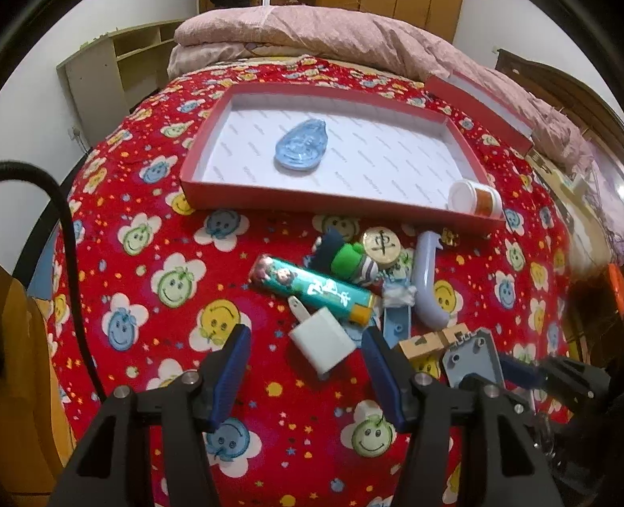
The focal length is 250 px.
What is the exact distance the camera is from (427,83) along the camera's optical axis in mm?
417

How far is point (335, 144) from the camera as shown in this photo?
227 millimetres

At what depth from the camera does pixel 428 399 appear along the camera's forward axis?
0.062m

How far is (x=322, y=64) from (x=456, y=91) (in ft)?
0.980

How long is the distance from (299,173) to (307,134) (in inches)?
1.72

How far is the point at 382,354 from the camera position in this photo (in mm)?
92

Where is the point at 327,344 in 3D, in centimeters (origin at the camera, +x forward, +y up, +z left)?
(12.1, -4.7, -0.8)

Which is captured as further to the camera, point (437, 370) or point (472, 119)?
point (472, 119)

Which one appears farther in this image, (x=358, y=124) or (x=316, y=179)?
(x=358, y=124)

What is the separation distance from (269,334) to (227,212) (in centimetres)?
9.7

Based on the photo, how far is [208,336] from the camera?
5.41 inches

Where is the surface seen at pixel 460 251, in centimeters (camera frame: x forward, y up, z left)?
(19.0, 0.4, -13.3)

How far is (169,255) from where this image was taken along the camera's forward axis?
0.516 feet

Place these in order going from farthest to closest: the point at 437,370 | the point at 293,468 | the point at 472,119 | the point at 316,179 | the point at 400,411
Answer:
the point at 472,119 → the point at 316,179 → the point at 437,370 → the point at 293,468 → the point at 400,411

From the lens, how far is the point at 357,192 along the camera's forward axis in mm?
200

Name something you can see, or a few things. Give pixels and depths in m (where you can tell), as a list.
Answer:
- pale lilac curved hook [425,282]: 0.152 m
- folded pink quilt [314,30]
- shallow red box [326,198]: 0.160 m
- white charger plug [321,340]: 0.122 m
- teal lighter [310,288]: 0.149 m

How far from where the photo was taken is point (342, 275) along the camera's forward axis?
155 millimetres

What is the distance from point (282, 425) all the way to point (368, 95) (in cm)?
33.0
